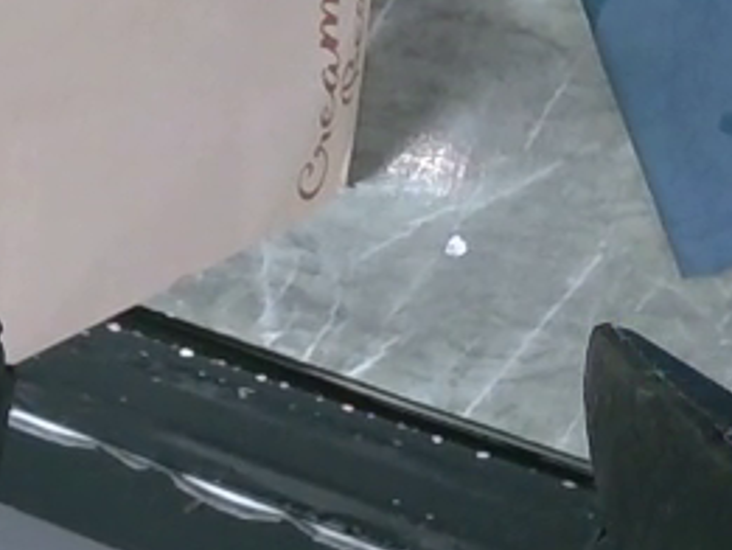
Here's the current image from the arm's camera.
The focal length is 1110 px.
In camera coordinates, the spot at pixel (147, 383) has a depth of 52.0 cm.
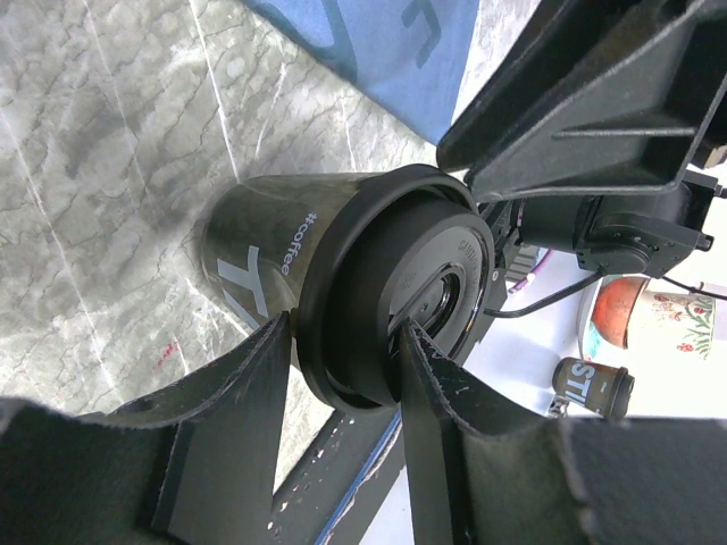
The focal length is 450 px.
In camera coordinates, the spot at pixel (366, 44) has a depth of 22.4 cm.
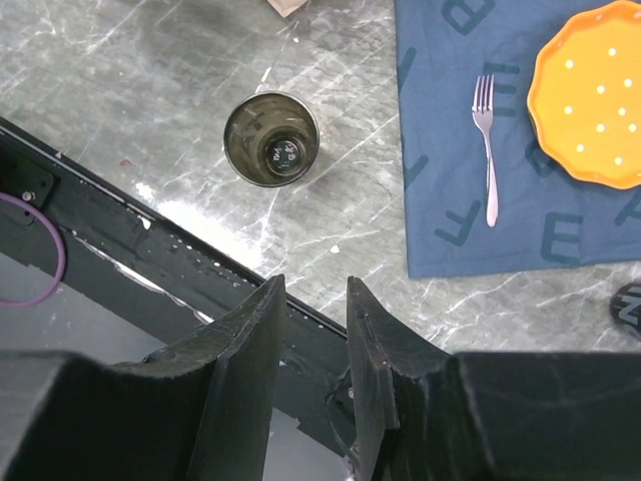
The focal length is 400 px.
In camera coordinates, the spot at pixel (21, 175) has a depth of 45.7 cm.
